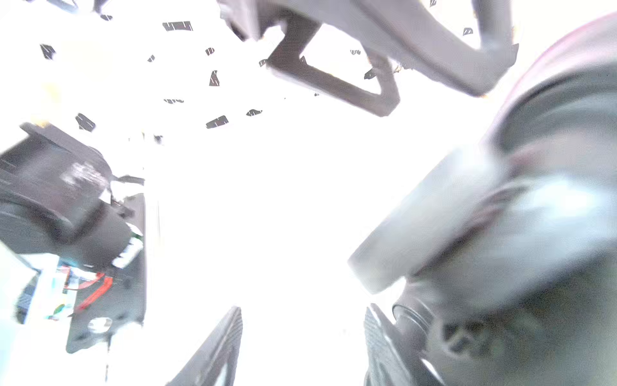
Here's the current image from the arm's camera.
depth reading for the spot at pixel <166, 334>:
0.22 metres.
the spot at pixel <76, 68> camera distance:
0.38 metres.
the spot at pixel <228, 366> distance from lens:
0.08 metres.
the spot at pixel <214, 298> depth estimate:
0.24 metres.
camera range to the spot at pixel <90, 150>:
0.22 metres.
